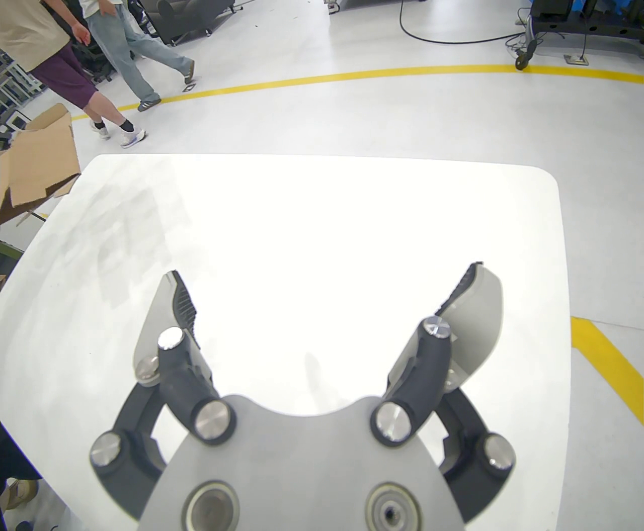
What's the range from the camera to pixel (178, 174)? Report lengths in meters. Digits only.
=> 0.492
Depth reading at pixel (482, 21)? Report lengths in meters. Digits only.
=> 1.582
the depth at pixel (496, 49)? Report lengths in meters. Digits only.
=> 1.378
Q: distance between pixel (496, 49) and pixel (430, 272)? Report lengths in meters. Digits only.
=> 2.026
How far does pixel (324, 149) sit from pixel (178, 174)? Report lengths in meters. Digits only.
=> 0.980
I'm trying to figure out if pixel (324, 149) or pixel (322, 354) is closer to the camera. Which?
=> pixel (322, 354)
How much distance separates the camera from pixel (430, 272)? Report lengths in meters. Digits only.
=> 0.275
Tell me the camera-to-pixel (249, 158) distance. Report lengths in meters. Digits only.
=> 0.453
